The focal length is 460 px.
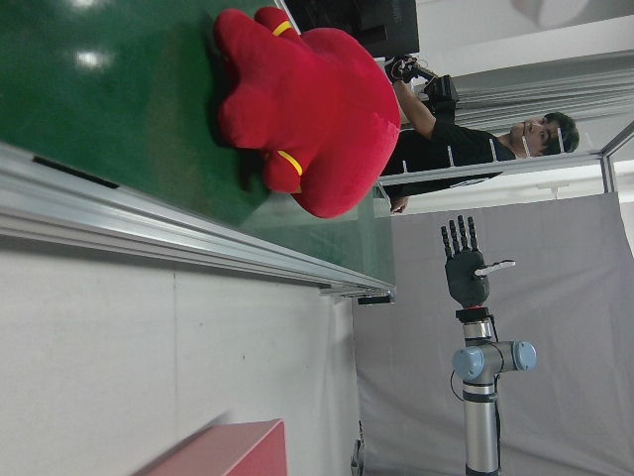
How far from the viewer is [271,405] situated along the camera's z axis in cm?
88.0

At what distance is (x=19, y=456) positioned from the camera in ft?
1.19

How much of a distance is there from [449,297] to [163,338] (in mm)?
1250

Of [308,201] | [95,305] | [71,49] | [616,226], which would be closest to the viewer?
[71,49]

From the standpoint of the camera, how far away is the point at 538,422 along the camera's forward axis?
150.5cm

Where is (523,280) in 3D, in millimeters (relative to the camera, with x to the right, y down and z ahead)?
(703, 145, 1568)

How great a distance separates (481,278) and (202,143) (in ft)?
3.80

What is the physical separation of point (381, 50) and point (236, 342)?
963 mm

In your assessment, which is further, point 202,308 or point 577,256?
point 577,256

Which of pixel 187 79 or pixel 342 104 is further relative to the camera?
pixel 342 104

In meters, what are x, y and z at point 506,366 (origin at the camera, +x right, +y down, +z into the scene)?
(0.477, 0.326, 1.159)

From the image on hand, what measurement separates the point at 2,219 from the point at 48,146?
32mm

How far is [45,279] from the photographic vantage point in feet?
1.31

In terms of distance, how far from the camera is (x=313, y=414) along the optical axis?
1.13m

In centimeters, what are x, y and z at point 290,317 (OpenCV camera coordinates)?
(-6.3, 18.0, 102.9)

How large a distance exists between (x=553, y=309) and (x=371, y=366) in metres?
0.65

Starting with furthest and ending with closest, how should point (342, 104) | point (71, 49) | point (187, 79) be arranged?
point (342, 104) → point (187, 79) → point (71, 49)

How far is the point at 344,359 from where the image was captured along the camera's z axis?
1.51 metres

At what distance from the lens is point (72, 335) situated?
1.396ft

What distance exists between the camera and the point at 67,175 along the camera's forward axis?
17.9 cm

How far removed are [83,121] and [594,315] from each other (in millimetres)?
1678

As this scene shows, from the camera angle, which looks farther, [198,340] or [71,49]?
[198,340]

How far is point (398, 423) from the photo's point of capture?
5.339 ft
